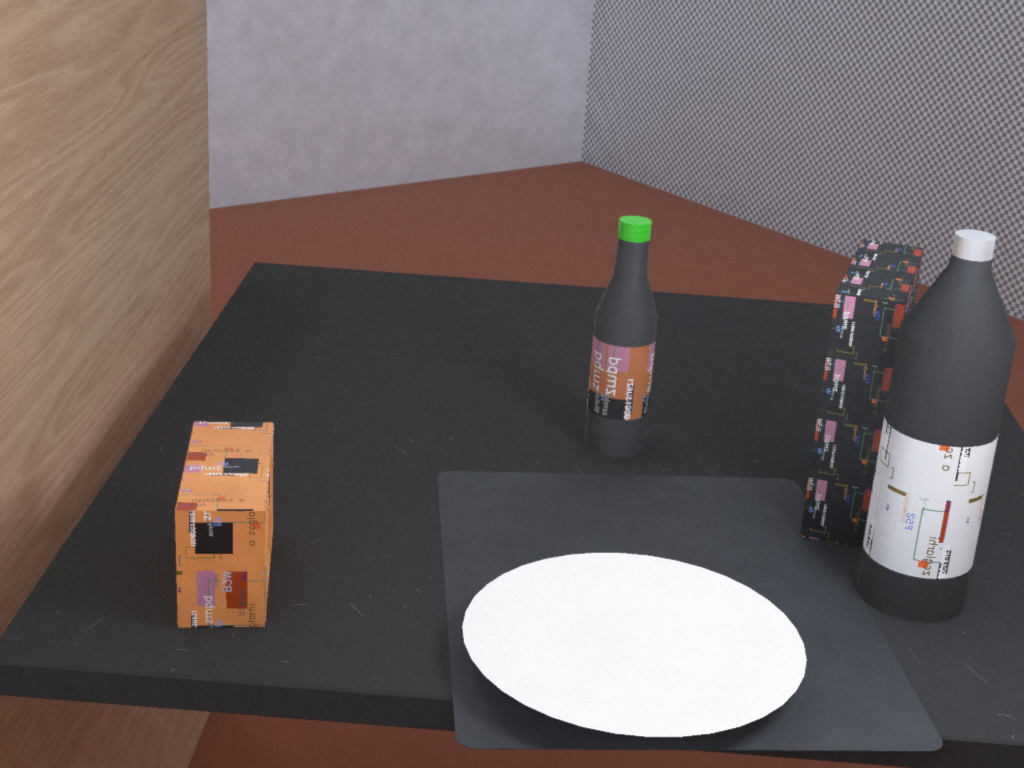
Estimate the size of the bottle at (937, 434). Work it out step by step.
Real size ~ 31.6 cm
Edges: (902, 618), (978, 230)
Apparent size = sqrt((978 - 902)**2 + (618 - 230)**2) = 395 px
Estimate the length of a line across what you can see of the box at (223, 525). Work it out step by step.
Real size ~ 7.6 cm
Edges: (175, 525), (272, 525)
Apparent size = 272 - 175 = 97 px
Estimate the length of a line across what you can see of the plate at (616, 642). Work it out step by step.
Real size ~ 25.3 cm
Edges: (463, 627), (805, 661)
Apparent size = sqrt((805 - 463)**2 + (661 - 627)**2) = 344 px
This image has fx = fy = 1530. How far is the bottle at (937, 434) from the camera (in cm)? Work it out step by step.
Distance = focal length * real size / apparent size = 1530 * 31.6 / 395 = 122.4 cm
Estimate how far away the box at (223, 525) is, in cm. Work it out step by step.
Distance = focal length * real size / apparent size = 1530 * 7.6 / 97 = 119.9 cm
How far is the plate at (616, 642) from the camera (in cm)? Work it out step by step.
Distance = focal length * real size / apparent size = 1530 * 25.3 / 344 = 112.5 cm
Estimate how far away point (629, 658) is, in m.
1.15
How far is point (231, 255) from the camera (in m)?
4.19
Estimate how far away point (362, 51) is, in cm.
473.8
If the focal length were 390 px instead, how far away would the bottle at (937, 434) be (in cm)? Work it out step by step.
Distance = focal length * real size / apparent size = 390 * 31.6 / 395 = 31.2 cm
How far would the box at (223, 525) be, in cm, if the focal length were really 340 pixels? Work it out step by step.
Distance = focal length * real size / apparent size = 340 * 7.6 / 97 = 26.6 cm
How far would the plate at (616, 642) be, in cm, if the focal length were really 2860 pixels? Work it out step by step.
Distance = focal length * real size / apparent size = 2860 * 25.3 / 344 = 210.3 cm
